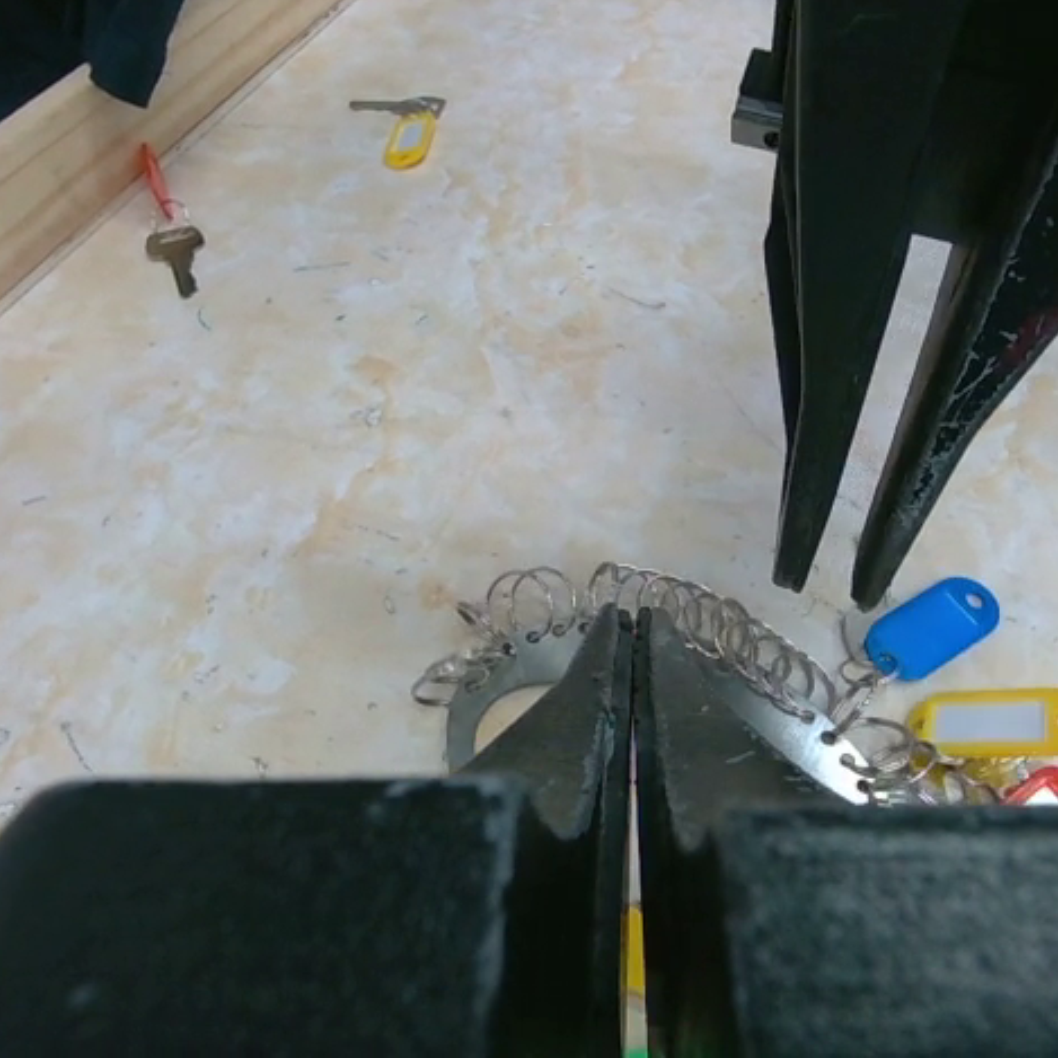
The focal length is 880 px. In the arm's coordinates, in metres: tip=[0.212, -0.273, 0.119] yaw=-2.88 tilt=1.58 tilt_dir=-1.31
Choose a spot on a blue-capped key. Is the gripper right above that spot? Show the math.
Blue-capped key: at (932, 628)
Where the gripper would land: (658, 856)
Gap right in the picture: about 0.085 m
Gap up in the picture: about 0.068 m
Picture right, in the arm's axes = (cos(yaw), sin(yaw)) = (cos(-2.88), sin(-2.88)) = (-0.966, -0.259)
Picture up, in the arm's axes = (-sin(yaw), cos(yaw)) = (0.259, -0.966)
Move = gap right * picture right + gap up * picture up = 0.085 * (-0.966, -0.259) + 0.068 * (0.259, -0.966) = (-0.064, -0.088) m
New position = tip + move = (0.212, -0.273) + (-0.064, -0.088) = (0.148, -0.361) m
Length of the move = sqrt((-0.064)^2 + (-0.088)^2) = 0.109 m
Lined up (within 0.02 m)? 0.109 >= 0.02, so no
